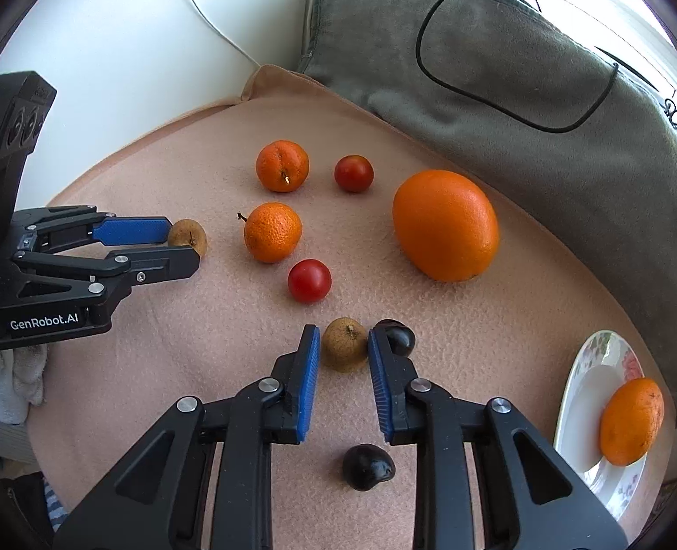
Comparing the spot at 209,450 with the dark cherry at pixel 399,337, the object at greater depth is the dark cherry at pixel 399,337.
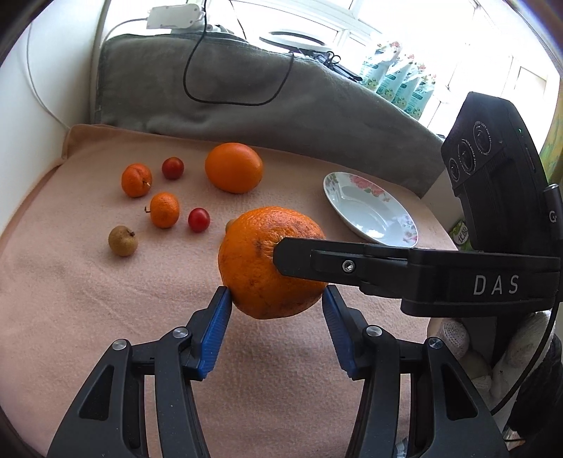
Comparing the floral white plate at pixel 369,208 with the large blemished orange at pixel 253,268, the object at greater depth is the floral white plate.
